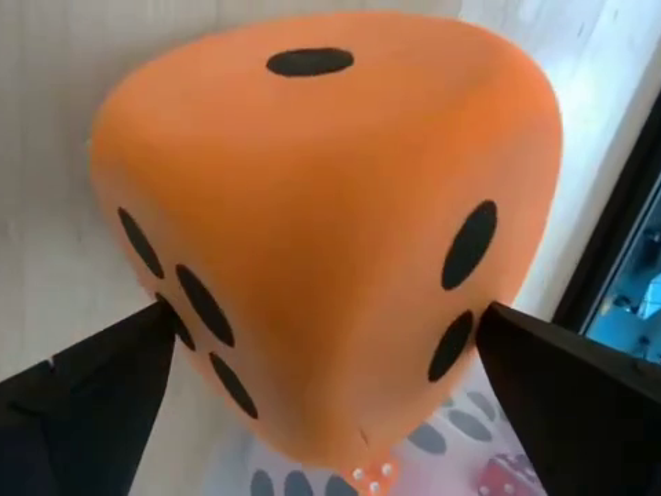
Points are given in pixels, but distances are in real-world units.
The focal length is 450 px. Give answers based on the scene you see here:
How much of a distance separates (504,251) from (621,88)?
0.682 ft

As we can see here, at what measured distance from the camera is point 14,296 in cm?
11.5

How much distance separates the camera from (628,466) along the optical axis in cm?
7.0

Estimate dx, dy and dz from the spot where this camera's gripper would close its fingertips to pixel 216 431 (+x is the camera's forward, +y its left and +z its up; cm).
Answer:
(7.2, 4.7, -5.8)

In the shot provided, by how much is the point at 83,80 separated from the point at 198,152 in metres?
0.058

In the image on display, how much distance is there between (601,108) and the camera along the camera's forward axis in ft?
0.801

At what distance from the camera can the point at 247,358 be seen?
0.262 ft

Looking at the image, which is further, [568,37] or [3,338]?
[568,37]

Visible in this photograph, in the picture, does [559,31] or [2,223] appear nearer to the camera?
[2,223]

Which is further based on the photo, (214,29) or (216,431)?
(216,431)

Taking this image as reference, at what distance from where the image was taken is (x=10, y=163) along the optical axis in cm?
10.2

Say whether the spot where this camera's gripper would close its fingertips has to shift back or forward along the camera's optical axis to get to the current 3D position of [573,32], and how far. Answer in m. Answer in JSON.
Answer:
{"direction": "forward", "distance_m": 0.095}

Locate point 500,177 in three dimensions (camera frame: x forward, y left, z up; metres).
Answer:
(0.079, -0.029, 0.012)

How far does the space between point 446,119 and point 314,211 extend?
0.025 metres

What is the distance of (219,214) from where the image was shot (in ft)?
0.220

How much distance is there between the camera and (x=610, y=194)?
0.973ft

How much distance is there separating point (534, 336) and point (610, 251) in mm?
284

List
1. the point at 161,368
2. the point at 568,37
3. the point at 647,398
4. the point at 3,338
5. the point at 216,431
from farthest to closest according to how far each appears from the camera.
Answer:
the point at 568,37
the point at 216,431
the point at 3,338
the point at 161,368
the point at 647,398

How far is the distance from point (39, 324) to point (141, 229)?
0.063m

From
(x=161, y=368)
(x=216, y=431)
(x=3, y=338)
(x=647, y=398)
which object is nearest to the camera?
(x=647, y=398)

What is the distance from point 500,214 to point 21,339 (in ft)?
0.424

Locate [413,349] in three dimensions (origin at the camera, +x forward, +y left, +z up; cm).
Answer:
(8.7, -1.6, -1.9)

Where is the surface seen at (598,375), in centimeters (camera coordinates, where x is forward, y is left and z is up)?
(7.4, -4.2, -2.0)

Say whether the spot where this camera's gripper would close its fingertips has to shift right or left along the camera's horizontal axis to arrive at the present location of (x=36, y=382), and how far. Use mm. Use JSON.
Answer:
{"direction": "left", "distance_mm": 44}

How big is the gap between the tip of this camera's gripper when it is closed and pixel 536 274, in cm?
21.9

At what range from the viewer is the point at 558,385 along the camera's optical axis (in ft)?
0.274

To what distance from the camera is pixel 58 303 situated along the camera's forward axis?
0.122 meters
